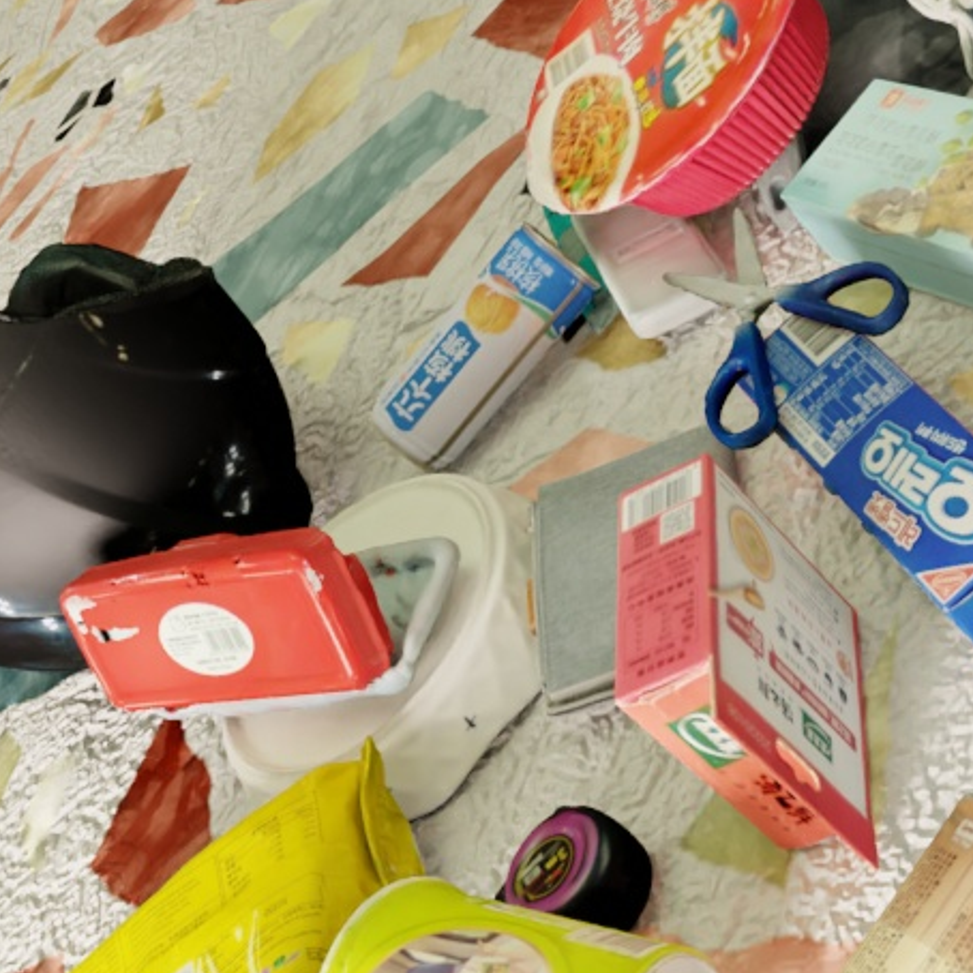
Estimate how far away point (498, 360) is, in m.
1.01
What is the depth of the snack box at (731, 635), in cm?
72.8
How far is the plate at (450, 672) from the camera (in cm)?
95.3
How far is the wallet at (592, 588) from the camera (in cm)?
86.9
